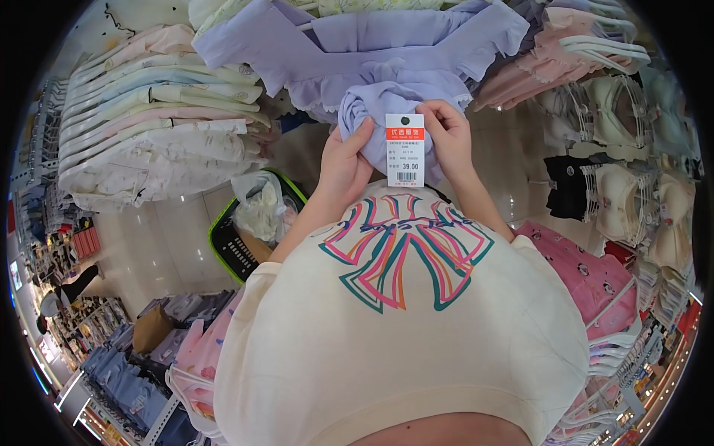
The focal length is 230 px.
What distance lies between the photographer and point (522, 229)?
0.767m

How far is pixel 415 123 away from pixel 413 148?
1.20 inches

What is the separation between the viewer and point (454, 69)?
0.989ft

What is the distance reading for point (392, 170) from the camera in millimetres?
272

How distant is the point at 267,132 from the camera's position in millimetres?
650

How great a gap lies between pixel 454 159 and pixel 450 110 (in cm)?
6.4

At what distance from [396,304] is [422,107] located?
22.5 centimetres

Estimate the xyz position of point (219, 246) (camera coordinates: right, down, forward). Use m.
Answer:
(-0.663, 0.106, 0.960)

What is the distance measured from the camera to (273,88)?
0.937 ft

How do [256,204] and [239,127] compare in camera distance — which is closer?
[239,127]

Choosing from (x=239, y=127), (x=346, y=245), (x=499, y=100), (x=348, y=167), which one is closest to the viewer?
(x=346, y=245)

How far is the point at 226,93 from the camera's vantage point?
33.0 cm

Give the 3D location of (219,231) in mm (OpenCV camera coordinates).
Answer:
(-652, 34, 947)

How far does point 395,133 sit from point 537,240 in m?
0.814

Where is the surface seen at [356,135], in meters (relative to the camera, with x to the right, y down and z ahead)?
(0.000, -0.100, 0.251)

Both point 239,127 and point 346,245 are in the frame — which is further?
point 239,127

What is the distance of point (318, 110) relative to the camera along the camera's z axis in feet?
1.289

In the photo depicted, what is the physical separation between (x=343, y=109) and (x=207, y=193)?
5.983ft

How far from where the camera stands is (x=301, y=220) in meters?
0.296

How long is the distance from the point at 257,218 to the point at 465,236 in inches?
31.25

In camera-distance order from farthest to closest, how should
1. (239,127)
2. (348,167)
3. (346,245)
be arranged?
1. (239,127)
2. (348,167)
3. (346,245)

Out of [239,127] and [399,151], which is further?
[239,127]

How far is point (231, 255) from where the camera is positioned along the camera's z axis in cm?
101.1
